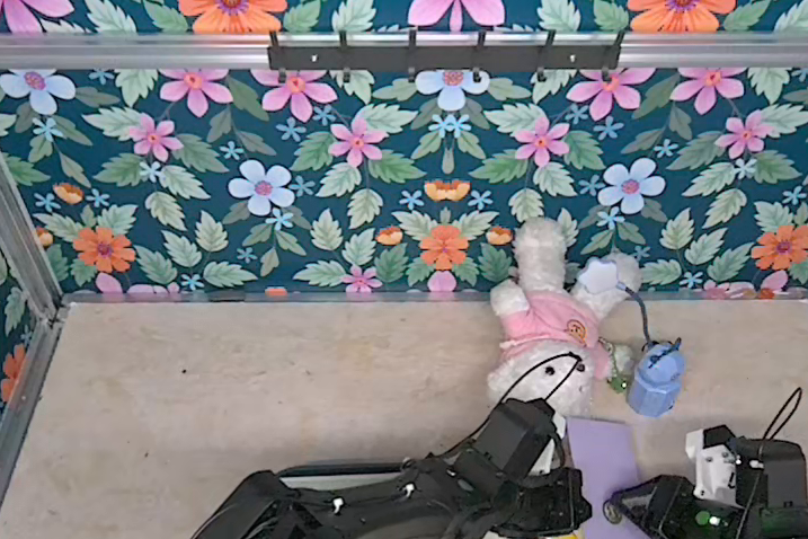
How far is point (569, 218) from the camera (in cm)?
116.0
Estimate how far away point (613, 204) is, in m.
1.143
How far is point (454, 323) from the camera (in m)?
1.188
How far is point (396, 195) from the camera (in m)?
1.133
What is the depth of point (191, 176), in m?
1.100
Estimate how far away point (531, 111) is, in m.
1.032
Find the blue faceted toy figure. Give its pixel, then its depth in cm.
(660, 367), 103.0 cm
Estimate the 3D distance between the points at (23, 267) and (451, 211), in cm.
62.0
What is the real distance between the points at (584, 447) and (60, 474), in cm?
66.8
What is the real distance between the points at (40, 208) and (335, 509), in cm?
78.0
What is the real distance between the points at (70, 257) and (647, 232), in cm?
83.8
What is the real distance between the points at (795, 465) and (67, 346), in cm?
95.1
